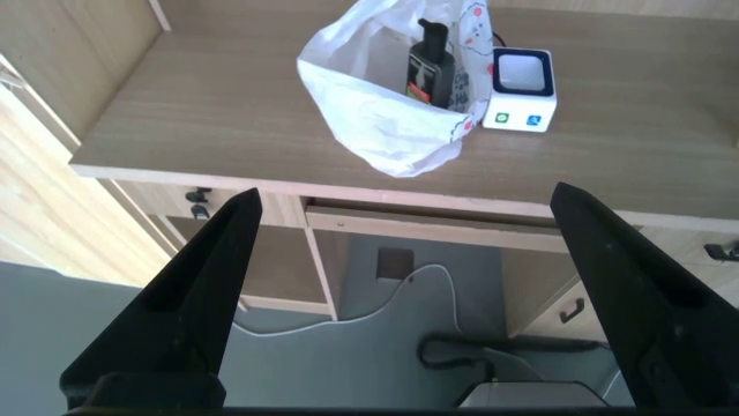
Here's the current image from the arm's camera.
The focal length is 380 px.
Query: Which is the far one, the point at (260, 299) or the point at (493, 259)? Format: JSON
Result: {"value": "point at (493, 259)"}
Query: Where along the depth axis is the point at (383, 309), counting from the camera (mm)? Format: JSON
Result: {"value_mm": 1140}
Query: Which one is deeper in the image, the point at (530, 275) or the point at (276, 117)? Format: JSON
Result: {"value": "point at (530, 275)"}
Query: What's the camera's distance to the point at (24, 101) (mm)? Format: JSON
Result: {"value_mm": 497}
